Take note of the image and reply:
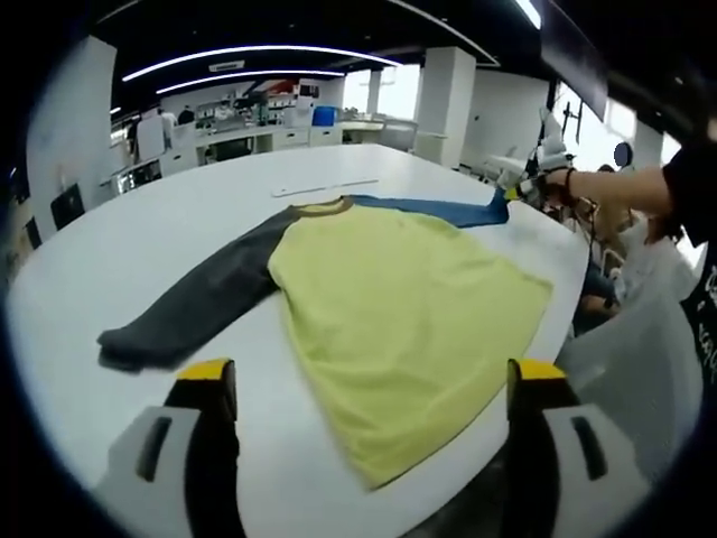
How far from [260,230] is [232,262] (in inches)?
3.65

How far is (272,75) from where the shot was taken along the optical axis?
4773mm

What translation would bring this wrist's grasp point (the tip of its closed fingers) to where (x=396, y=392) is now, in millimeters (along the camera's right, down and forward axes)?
(26, 60, 56)

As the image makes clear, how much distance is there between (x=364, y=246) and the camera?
35.4 centimetres

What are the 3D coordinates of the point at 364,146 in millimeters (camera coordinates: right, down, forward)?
(-23, -629, 1157)

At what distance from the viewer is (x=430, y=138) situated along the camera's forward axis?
3627 millimetres

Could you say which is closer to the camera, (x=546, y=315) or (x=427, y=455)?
(x=427, y=455)

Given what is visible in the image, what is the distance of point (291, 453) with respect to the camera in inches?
5.03

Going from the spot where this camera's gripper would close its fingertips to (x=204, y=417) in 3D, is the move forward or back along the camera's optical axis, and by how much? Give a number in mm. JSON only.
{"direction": "back", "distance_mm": 70}

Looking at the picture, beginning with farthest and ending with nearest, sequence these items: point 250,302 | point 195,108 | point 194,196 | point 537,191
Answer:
1. point 195,108
2. point 194,196
3. point 537,191
4. point 250,302

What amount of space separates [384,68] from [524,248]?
709.9 cm

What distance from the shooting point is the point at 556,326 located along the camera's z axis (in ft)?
0.807

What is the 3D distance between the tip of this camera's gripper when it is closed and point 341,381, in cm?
8.2

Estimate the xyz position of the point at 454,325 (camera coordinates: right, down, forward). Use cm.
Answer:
(9.5, 6.9, 24.7)

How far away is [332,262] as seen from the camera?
314 mm

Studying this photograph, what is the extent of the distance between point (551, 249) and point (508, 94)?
17.416ft

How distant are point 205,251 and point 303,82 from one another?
7.677 m

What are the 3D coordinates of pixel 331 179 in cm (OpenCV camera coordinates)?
(-10.4, -23.2, 61.9)

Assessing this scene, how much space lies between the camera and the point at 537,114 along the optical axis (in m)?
3.125

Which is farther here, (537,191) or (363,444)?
(537,191)

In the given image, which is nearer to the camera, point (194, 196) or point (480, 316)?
point (480, 316)

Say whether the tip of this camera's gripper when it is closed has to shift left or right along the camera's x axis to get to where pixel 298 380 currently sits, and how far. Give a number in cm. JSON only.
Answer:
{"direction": "left", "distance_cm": 5.9}

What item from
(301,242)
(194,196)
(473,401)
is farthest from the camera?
(194,196)

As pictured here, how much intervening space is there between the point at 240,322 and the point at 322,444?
15.3 centimetres

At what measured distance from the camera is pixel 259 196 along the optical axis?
0.501m

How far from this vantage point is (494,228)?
1.558 feet

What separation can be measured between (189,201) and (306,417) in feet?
1.988
